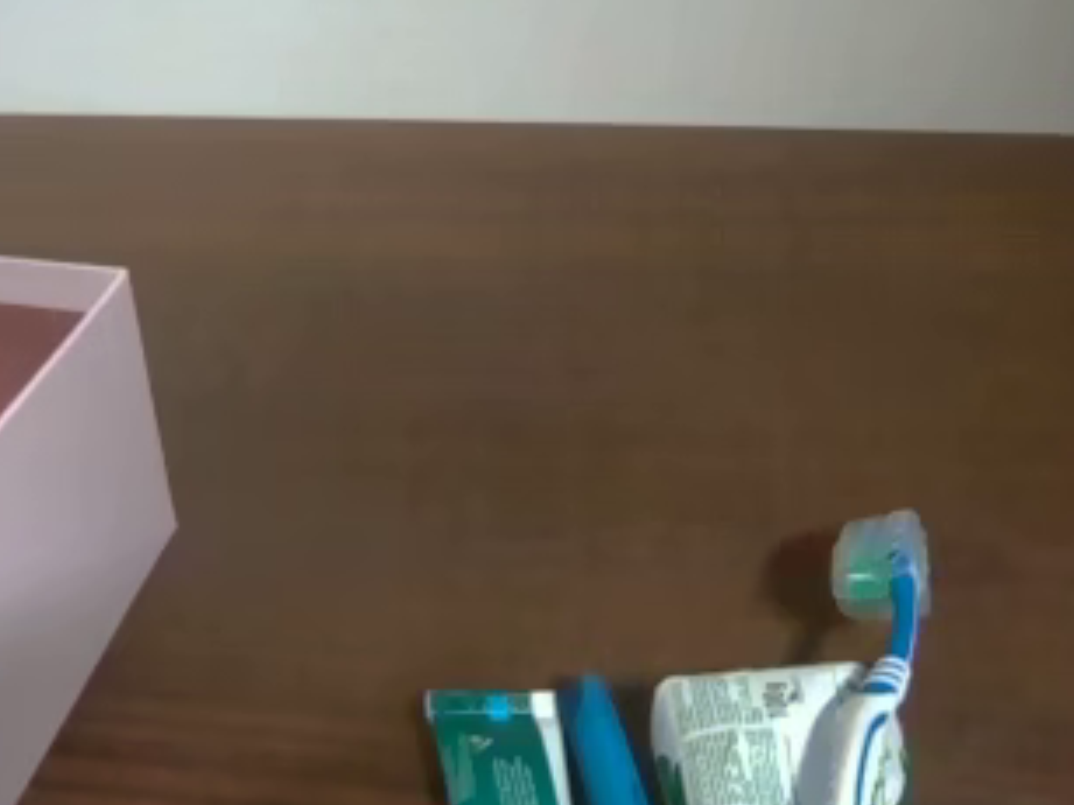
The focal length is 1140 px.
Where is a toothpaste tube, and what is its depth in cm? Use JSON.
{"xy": [495, 729], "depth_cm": 27.6}
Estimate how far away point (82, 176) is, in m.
0.572
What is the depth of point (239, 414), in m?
0.401
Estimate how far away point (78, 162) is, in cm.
58.4
